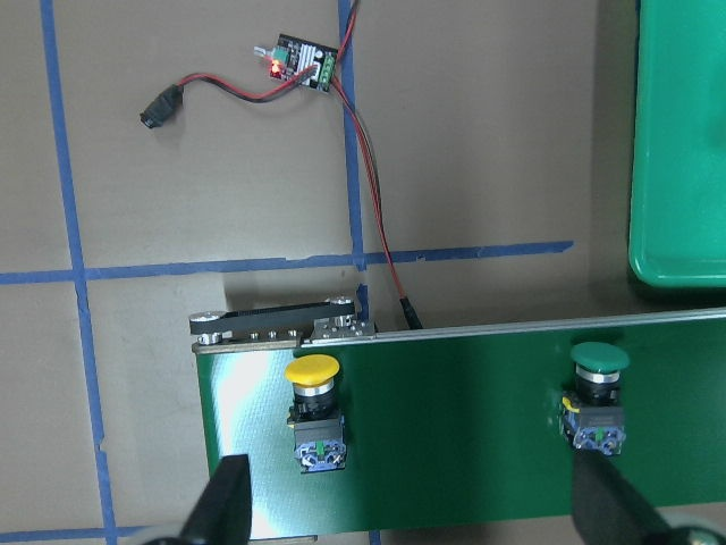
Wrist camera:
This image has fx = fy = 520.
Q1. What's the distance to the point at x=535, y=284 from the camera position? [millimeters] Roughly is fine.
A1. Approx. 461 mm.

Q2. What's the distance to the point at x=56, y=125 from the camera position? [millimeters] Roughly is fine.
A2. Approx. 434 mm.

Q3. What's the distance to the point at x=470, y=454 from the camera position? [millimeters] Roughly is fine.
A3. Approx. 401 mm.

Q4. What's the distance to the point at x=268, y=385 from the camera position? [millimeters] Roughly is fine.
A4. Approx. 390 mm.

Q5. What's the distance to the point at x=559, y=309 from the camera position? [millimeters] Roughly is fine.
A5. Approx. 464 mm.

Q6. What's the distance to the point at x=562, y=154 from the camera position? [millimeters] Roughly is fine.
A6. Approx. 447 mm.

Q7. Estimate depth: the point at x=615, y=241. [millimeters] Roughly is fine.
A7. Approx. 458 mm.

